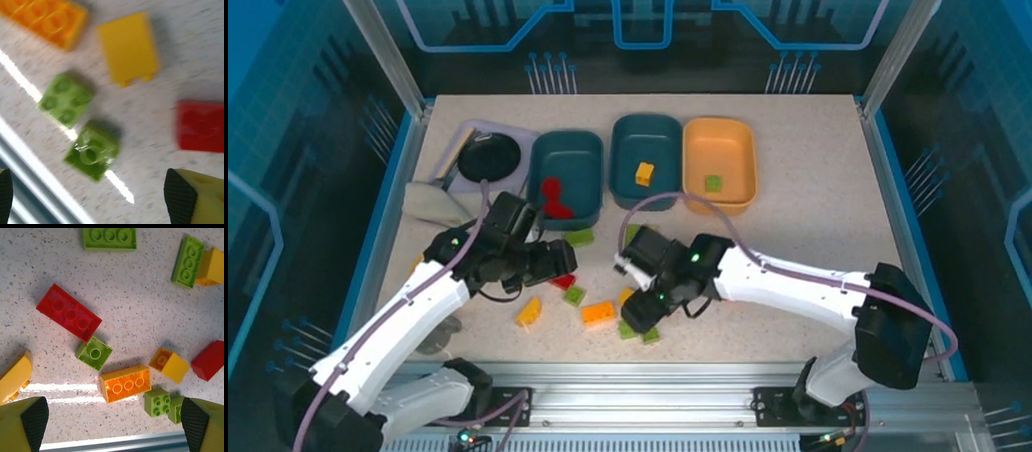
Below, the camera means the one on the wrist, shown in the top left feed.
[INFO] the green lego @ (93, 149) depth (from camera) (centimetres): 17
